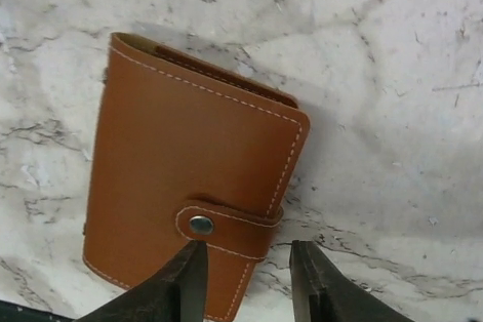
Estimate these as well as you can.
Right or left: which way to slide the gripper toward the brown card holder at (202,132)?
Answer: left
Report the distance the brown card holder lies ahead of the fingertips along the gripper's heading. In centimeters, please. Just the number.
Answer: 3.6
